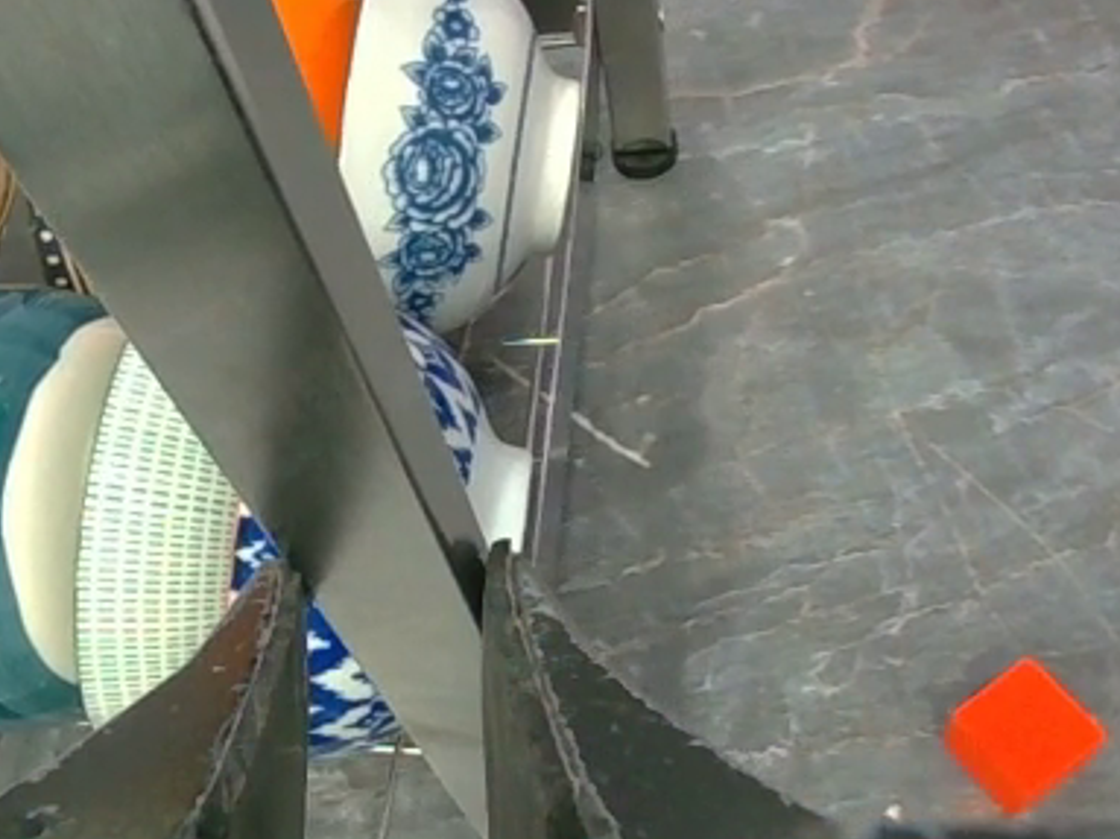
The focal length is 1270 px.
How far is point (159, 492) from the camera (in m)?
0.257
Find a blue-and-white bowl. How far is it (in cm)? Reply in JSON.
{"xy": [466, 109], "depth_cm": 30.6}
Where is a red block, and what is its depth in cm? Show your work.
Location: (1024, 732)
Edges: (974, 775), (1070, 694)
Size in pixels = √((1070 - 974)² + (775 - 694)²) = 126 px
Actual size ≈ 3.0 cm
Depth = focal length × actual size / size in pixels = 1270 × 3.0 / 126 = 30.2 cm
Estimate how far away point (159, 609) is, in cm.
25.6
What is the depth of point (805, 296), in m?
0.405
